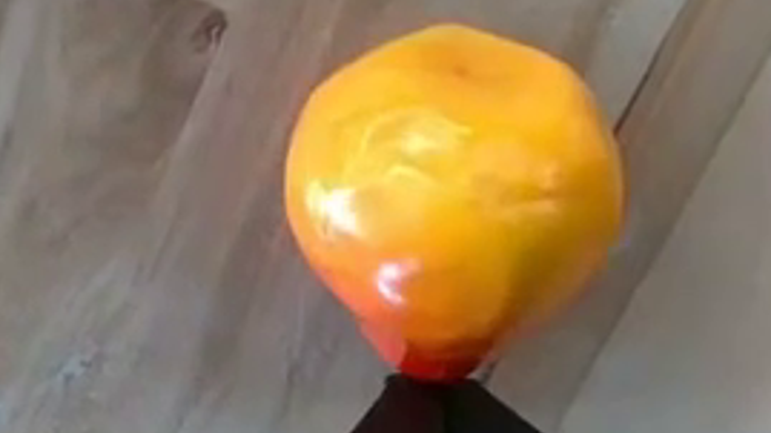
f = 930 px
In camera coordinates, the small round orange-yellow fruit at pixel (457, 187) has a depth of 3 in.
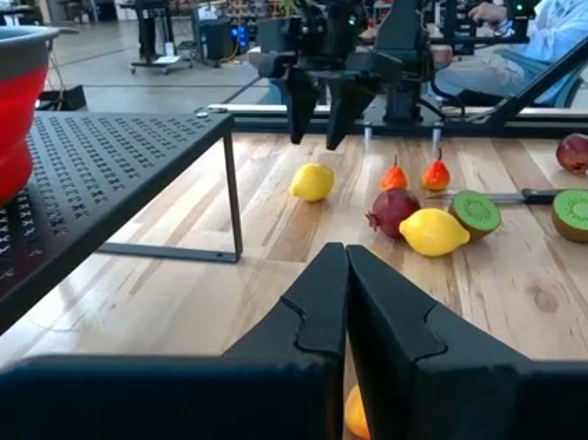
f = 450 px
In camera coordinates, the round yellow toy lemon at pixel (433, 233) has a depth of 16 in.
